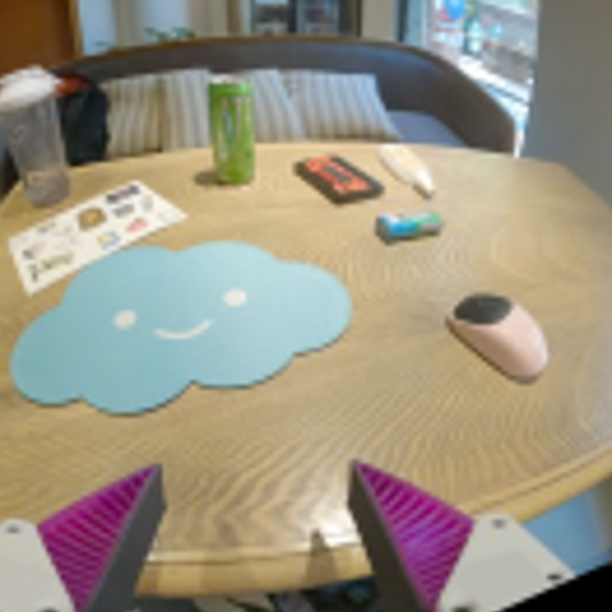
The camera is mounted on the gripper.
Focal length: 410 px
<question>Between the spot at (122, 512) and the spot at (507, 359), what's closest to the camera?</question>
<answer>the spot at (122, 512)</answer>
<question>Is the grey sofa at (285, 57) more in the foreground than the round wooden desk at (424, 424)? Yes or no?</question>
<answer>no</answer>
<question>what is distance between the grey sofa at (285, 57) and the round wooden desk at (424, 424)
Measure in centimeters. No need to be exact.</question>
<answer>150 centimeters</answer>
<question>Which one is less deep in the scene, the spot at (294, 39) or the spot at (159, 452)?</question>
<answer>the spot at (159, 452)</answer>
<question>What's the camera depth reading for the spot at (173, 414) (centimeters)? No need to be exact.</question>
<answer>28 centimeters</answer>
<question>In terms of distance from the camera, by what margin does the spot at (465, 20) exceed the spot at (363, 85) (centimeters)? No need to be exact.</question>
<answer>25 centimeters</answer>
